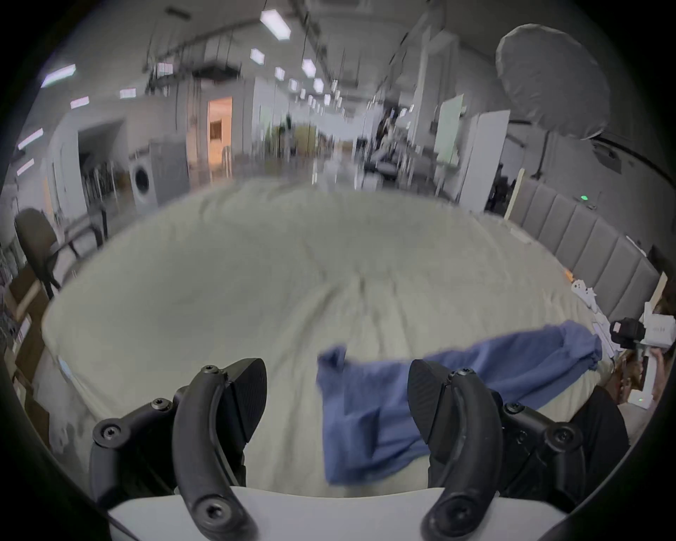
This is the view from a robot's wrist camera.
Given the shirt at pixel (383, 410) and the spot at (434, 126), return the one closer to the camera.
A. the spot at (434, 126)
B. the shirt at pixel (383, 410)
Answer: B. the shirt at pixel (383, 410)
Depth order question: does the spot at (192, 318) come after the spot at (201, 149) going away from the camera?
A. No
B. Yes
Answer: A. No
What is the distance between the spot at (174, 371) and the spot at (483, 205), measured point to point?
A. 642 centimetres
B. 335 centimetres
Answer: B. 335 centimetres
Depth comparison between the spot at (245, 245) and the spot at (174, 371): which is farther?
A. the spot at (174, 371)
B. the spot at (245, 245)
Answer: B. the spot at (245, 245)
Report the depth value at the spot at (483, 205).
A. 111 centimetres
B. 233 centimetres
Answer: B. 233 centimetres
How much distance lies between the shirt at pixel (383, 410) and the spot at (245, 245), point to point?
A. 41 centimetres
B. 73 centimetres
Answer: A. 41 centimetres
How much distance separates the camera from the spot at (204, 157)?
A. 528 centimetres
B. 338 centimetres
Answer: A. 528 centimetres
